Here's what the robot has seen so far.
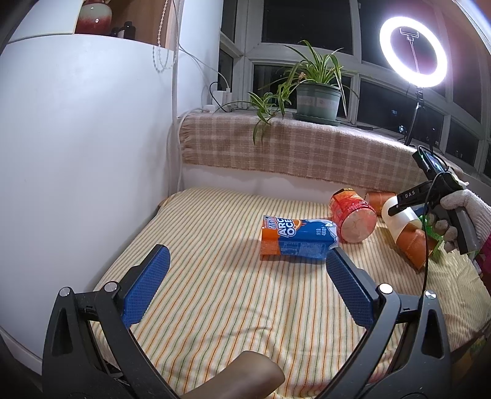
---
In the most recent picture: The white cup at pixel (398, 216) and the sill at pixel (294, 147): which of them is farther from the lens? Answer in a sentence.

Looking at the white cup at pixel (398, 216) and the sill at pixel (294, 147), the one further back is the sill.

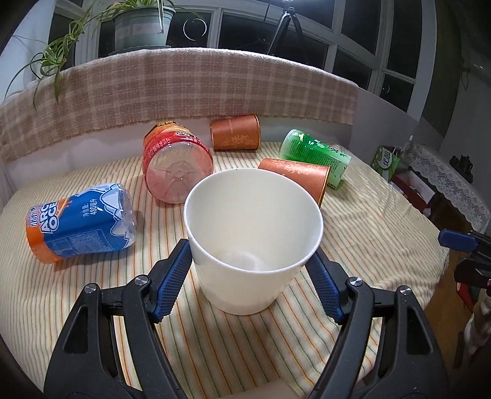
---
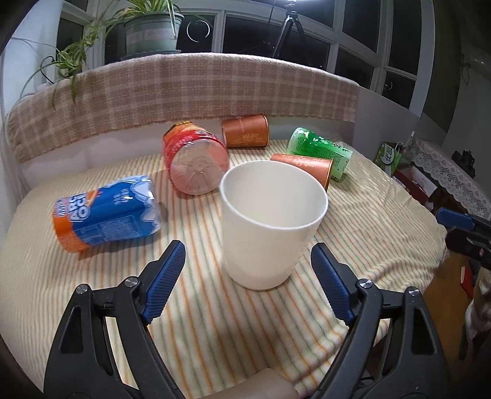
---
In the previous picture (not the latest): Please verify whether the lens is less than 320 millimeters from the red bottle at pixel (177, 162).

yes

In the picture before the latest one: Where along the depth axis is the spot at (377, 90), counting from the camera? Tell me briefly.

The camera depth at the spot at (377, 90) is 1368 millimeters.

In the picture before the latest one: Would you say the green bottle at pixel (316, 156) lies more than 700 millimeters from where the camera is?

no

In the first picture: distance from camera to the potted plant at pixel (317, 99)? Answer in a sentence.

In camera coordinates, the potted plant at pixel (317, 99) has a depth of 452 millimeters.

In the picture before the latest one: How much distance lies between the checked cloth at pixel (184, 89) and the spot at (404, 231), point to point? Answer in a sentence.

From the checked cloth at pixel (184, 89) to the spot at (404, 231) it is 446 millimeters.

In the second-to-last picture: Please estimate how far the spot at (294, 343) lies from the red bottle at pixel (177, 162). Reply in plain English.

Straight-line distance, the spot at (294, 343) to the red bottle at pixel (177, 162): 209 millimeters.

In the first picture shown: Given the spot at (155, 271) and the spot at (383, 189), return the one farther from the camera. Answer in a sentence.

Of the spot at (155, 271) and the spot at (383, 189), the one sitting further away is the spot at (383, 189).

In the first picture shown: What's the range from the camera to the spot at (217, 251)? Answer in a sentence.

From where the picture was taken, the spot at (217, 251) is about 308 millimeters away.

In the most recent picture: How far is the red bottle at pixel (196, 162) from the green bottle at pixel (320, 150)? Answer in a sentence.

Measured in 3D, the distance from the red bottle at pixel (196, 162) to the green bottle at pixel (320, 150) is 218 millimeters.

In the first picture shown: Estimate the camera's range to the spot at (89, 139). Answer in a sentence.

The distance between the lens and the spot at (89, 139) is 225 millimeters.

